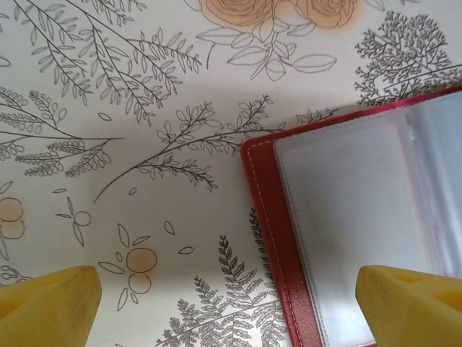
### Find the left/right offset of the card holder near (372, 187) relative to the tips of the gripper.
0.063 m right.

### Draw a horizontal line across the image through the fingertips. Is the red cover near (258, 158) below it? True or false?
False.

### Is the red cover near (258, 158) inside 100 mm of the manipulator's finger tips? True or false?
True.

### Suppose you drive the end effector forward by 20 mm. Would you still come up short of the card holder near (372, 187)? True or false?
True.

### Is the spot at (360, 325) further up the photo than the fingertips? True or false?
False.

